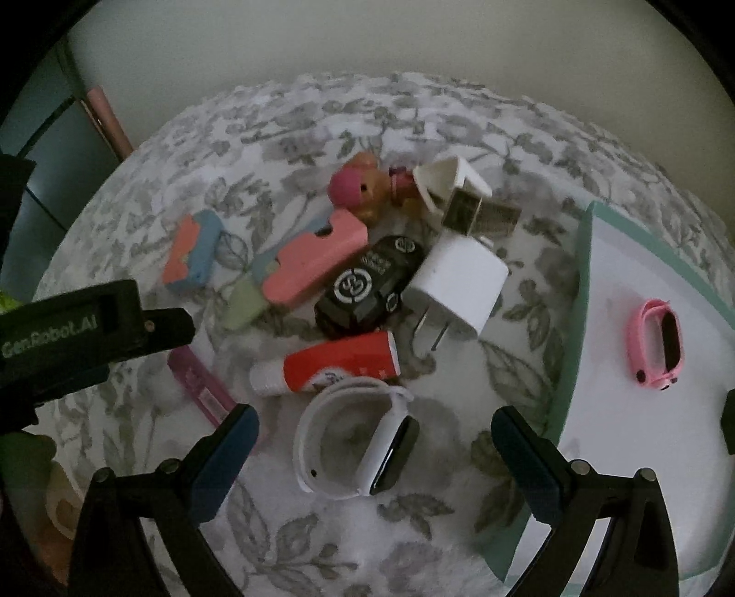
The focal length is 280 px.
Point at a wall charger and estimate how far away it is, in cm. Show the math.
Pixel: (455, 289)
Endpoints: (415, 273), (487, 320)
Span in pixels = √((487 − 415)² + (320 − 273)²) = 86 px
Real span ≈ 4.0 cm
Distance = focal length × real span ÷ span in pixels = 280 × 4.0 ÷ 86 = 13.0 cm
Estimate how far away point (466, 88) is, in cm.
28.0
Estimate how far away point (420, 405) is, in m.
0.134
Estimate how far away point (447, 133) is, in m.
0.216
